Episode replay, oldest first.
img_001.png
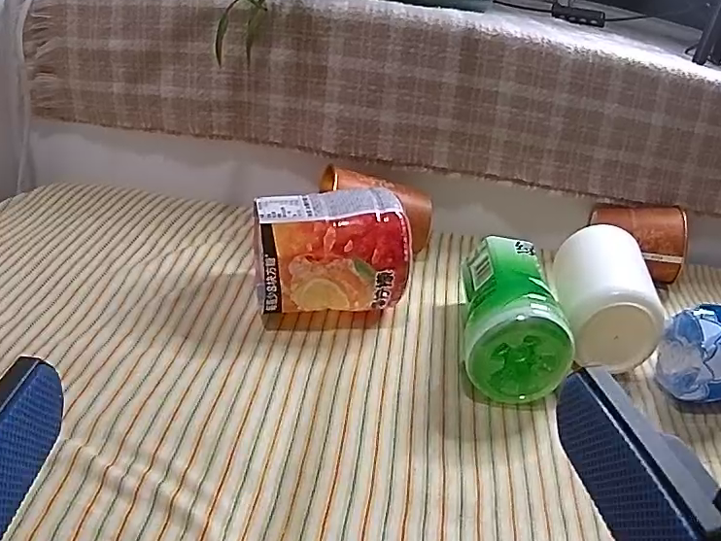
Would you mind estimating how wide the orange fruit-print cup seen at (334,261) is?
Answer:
roughly 3.9 inches
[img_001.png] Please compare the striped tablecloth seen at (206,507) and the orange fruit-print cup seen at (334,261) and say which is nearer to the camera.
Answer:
the striped tablecloth
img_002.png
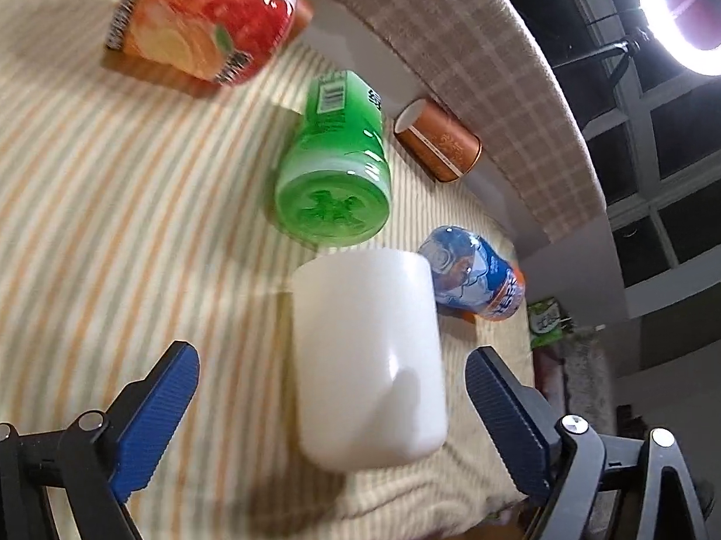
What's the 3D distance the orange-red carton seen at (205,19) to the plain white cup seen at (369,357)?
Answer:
roughly 7.1 inches
